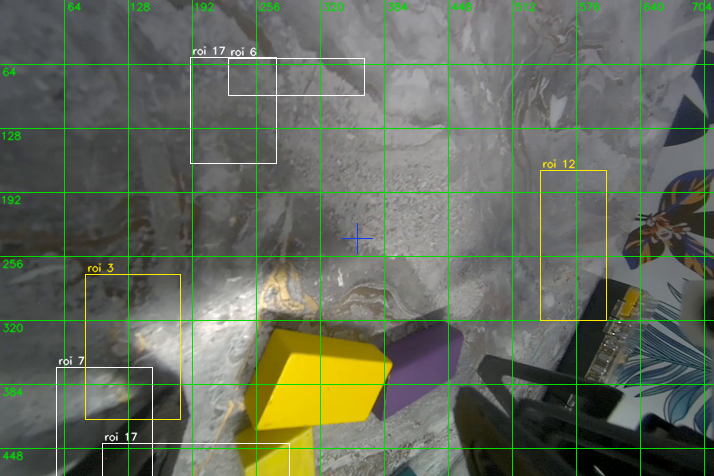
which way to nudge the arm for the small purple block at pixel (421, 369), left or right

Right.

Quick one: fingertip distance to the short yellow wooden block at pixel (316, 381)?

1.5 cm.

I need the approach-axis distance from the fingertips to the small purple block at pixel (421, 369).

4.4 cm.

